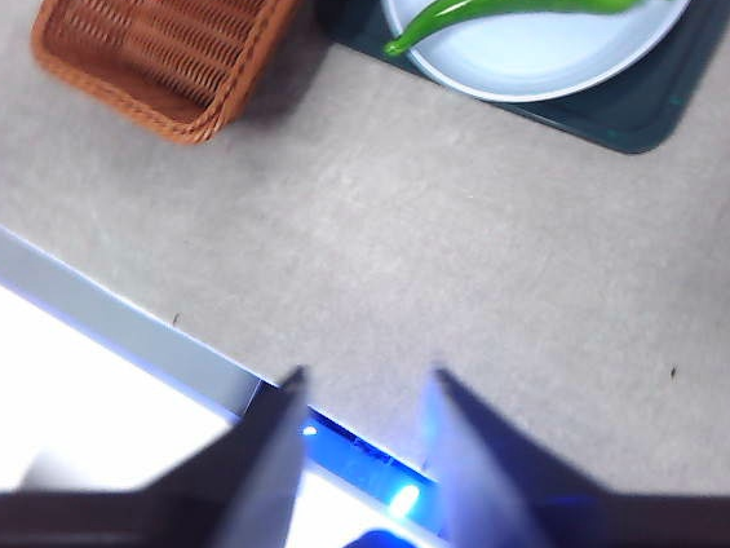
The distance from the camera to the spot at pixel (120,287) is 477 millimeters.
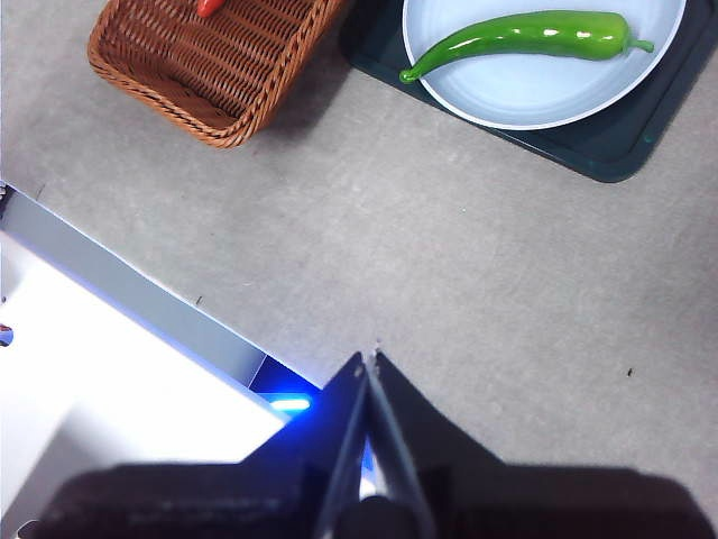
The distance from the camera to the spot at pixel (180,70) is 490 millimeters.
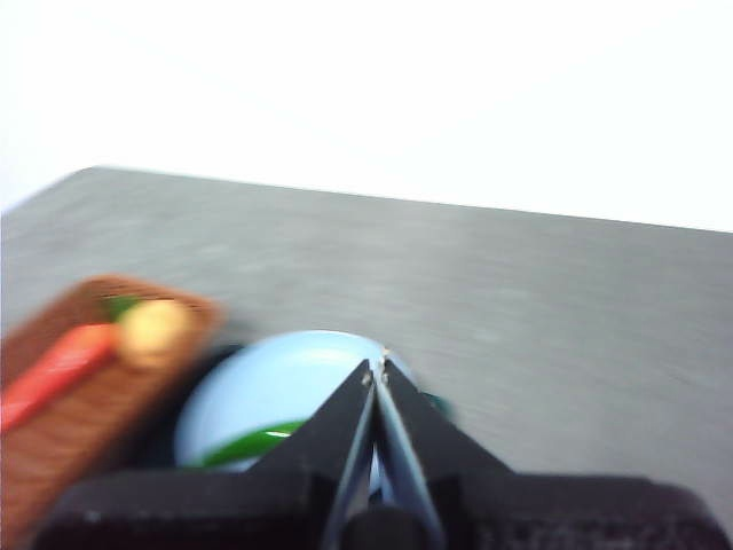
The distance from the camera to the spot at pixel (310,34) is 731 millimeters.
